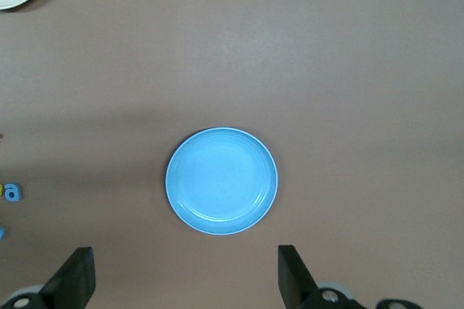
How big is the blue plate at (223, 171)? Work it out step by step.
Real size ≈ 19.7 cm
Edge pixels: (166, 181), (277, 181)
Size in the image = 277 - 166 = 111 px
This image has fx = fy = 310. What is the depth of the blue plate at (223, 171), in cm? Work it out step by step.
Distance = focal length · real size / size in the image = 310 · 19.7 / 111 = 55.0 cm
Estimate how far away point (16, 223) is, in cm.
57.5
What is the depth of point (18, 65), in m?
0.525
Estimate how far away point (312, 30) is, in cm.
52.9
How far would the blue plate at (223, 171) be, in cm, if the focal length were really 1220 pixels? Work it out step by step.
Distance = focal length · real size / size in the image = 1220 · 19.7 / 111 = 216.5 cm
